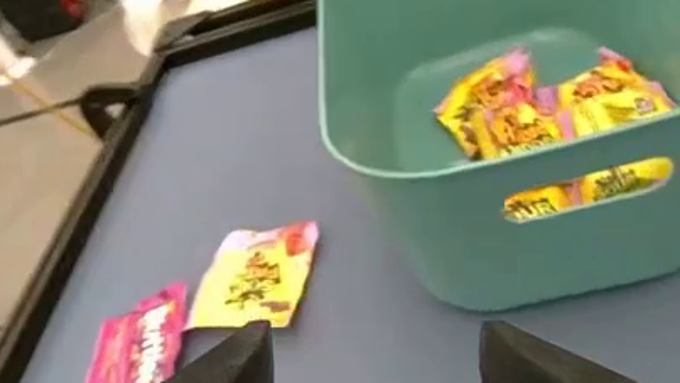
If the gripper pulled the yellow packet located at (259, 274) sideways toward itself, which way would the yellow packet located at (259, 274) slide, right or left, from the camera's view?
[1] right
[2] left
1

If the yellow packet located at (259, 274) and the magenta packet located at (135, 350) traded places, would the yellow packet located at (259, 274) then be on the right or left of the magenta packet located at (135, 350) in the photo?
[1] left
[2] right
1

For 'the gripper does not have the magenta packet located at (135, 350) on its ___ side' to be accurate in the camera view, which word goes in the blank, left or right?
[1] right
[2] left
1

